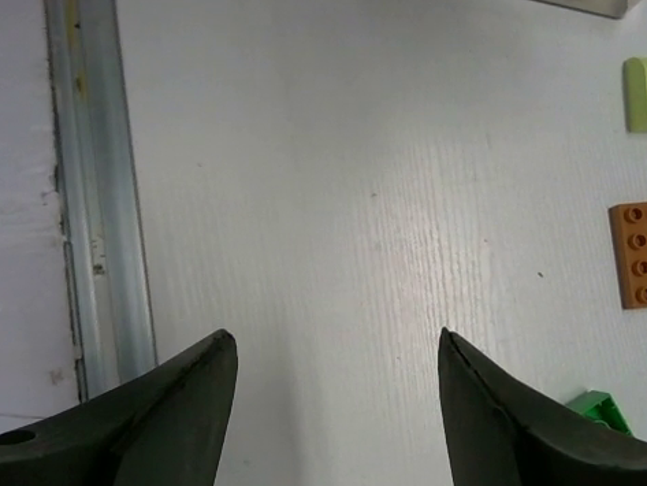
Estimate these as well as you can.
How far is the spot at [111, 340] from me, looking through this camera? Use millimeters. About 300 mm.
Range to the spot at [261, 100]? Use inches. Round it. It's about 13 in away.
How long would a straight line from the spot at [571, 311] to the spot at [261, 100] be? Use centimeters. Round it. ~22 cm
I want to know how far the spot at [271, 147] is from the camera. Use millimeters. 321 mm from the camera.
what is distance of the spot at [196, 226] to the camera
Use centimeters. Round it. Roughly 31 cm from the viewpoint.
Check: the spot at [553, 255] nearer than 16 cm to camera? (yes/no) No.
